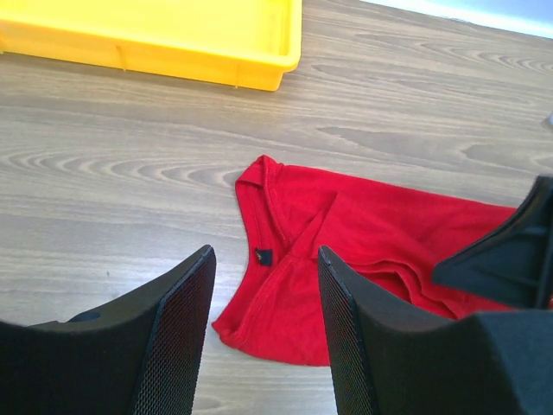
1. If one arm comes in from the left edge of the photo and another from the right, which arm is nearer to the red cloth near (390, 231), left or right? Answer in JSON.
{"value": "right"}
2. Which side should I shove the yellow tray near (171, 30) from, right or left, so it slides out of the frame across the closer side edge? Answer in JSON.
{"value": "right"}
